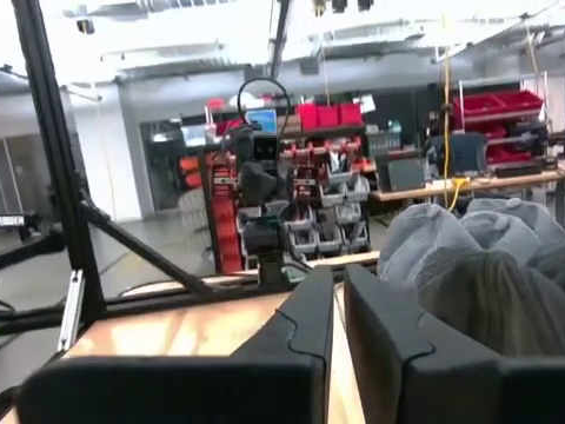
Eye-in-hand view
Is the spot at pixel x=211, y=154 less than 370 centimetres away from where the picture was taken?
Yes.
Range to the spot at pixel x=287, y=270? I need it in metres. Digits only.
0.827
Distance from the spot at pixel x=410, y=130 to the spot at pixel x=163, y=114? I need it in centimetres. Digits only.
352.7
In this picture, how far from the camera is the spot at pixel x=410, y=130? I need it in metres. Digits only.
5.462
